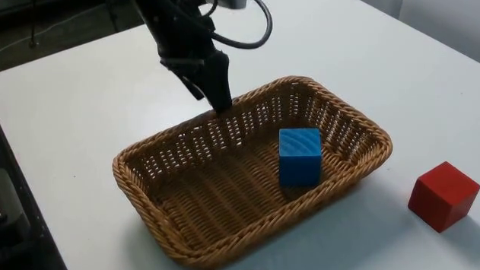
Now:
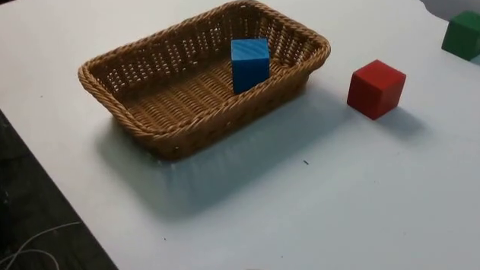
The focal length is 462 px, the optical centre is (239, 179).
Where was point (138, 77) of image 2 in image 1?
[177, 163]
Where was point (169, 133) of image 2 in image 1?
[205, 256]
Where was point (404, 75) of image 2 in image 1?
[478, 186]
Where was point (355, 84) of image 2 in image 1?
[419, 190]
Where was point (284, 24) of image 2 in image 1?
[340, 110]
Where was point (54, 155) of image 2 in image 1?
[81, 254]
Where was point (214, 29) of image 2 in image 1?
[262, 108]
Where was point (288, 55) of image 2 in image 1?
[342, 142]
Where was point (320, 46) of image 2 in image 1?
[380, 143]
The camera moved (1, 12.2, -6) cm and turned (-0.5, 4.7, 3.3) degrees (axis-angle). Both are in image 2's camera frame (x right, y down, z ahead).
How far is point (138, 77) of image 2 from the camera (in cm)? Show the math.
Same point in image 1: (177, 163)
Lens distortion: small
With the camera's turn undone = (177, 163) rotated by (0.5, -4.7, -3.3) degrees = (137, 163)
Parallax in y = 163 - 77 = 86 px
Pixels from centre = 163 - 179 = -16 px
Depth = (focal length × move down - pixels from centre × move ahead) / parallax = (462 × 12.2 - (-16) × (-6)) / 86 = (5636.4 - 96) / 86 = 5540.4 / 86 = 64.4 cm
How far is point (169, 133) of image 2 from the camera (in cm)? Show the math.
Same point in image 1: (205, 256)
Lens distortion: small
With the camera's turn undone = (205, 256) rotated by (0.5, -4.7, -3.3) degrees = (171, 255)
Parallax in y = 255 - 133 = 122 px
Pixels from centre = 255 - 179 = 76 px
Depth = (focal length × move down - pixels from centre × move ahead) / parallax = (462 × 12.2 - 76 × (-6)) / 122 = (5636.4 - (-456)) / 122 = 6092.4 / 122 = 49.9 cm
